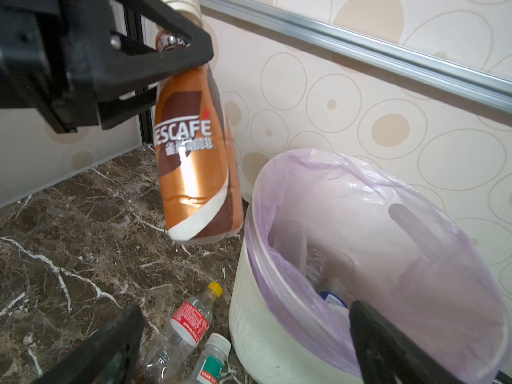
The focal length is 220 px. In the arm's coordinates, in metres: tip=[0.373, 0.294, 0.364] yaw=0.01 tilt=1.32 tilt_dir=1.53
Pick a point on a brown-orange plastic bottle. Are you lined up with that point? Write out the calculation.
Brown-orange plastic bottle: pixel (195, 156)
Where the gripper would land if it went straight down: below the picture
Error right in the picture ≈ -0.034 m
Error up in the picture ≈ 0.077 m
Picture right, in the arm's axes = (cos(yaw), sin(yaw)) = (cos(0.01), sin(0.01)) = (1.000, 0.010)
Picture up, in the arm's axes = (-sin(yaw), cos(yaw)) = (-0.010, 1.000)
Move = error right × picture right + error up × picture up = -0.034 × (1.000, 0.010) + 0.077 × (-0.010, 1.000) = (-0.035, 0.077) m
New position = tip + move = (0.373, 0.294) + (-0.035, 0.077) = (0.338, 0.371) m
Length of the move = √((-0.035)² + 0.077²) = 0.085 m
Lined up (within 0.02 m)? 0.085 ≥ 0.02, so no
